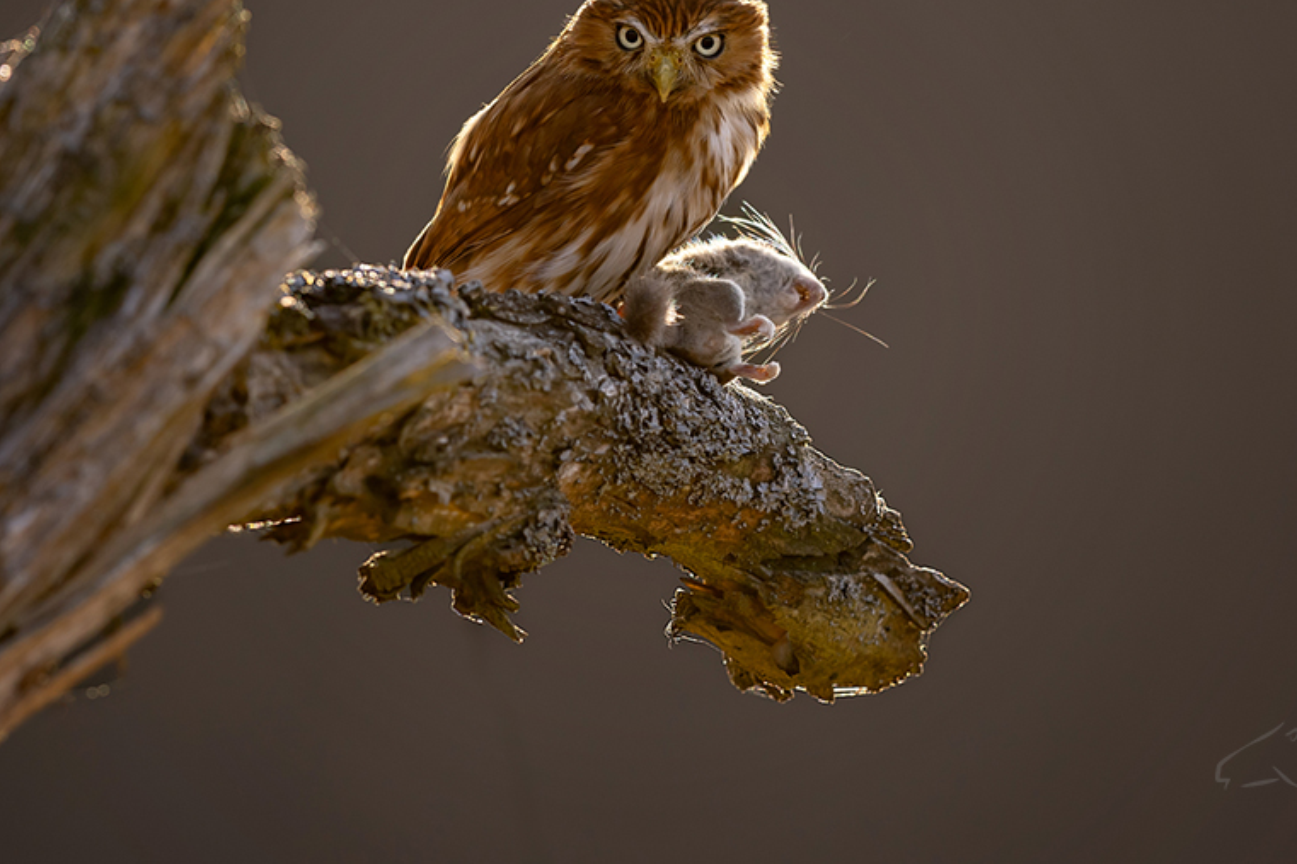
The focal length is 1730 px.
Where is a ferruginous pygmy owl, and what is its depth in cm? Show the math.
Pixel: (609, 138)
Endpoints: (461, 278), (760, 4)
Span in the image = √((760 − 461)² + (278 − 4)²) = 406 px
Real span ≈ 15.6 cm
Distance = focal length × real span ÷ span in the image = 1730 × 15.6 ÷ 406 = 66.5 cm
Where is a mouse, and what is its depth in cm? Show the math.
Pixel: (696, 321)
Endpoints: (628, 288), (776, 363)
Span in the image = √((776 − 628)² + (363 − 288)²) = 166 px
Real span ≈ 5.7 cm
Distance = focal length × real span ÷ span in the image = 1730 × 5.7 ÷ 166 = 59.4 cm
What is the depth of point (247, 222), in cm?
42.6
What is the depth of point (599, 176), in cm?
65.6
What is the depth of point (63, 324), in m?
0.416
